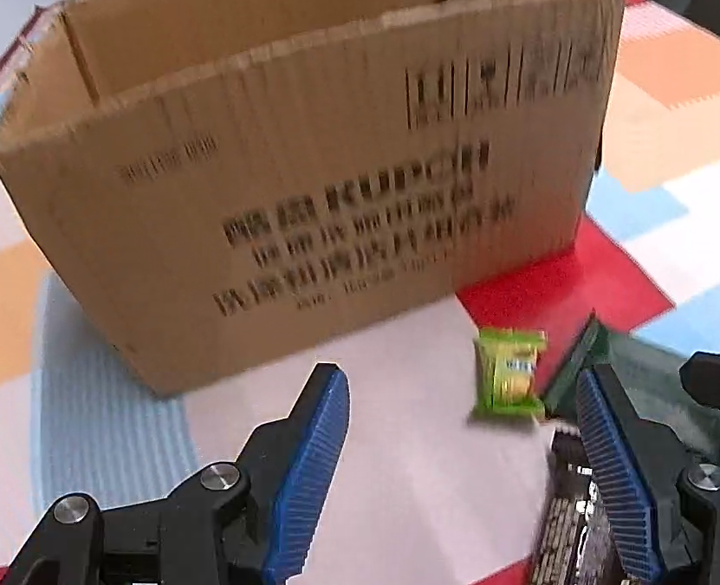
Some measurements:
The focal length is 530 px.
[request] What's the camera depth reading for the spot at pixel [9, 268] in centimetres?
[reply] 33.3
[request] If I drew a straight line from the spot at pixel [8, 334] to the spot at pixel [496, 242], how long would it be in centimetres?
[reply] 30.5
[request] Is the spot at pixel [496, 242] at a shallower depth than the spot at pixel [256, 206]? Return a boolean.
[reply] false
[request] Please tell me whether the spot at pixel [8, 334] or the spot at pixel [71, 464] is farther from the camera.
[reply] spot at pixel [8, 334]
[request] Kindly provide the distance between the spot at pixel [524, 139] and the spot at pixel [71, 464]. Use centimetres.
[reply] 26.1
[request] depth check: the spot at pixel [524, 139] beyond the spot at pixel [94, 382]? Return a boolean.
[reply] false
